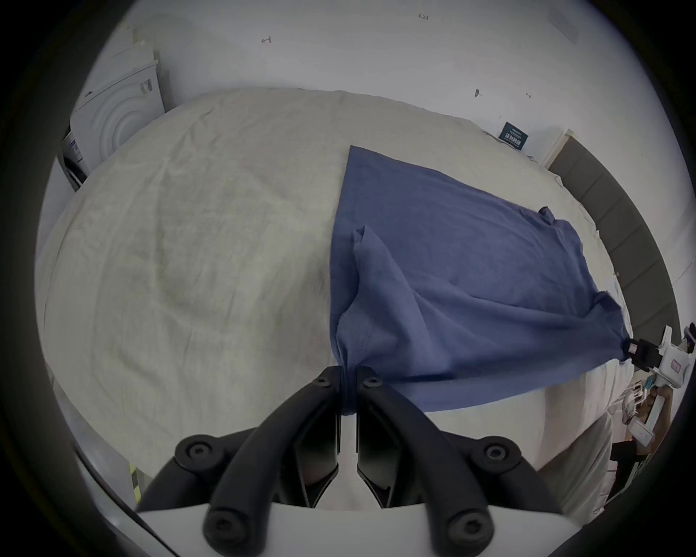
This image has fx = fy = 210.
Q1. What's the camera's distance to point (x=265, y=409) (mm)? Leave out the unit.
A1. 132

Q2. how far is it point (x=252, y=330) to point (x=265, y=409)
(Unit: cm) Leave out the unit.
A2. 6.8

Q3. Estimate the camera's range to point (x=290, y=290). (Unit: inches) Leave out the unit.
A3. 7.2

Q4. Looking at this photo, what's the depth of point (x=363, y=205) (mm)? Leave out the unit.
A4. 237

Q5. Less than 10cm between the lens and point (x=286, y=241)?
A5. No.

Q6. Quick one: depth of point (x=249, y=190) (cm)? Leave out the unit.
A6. 23.5

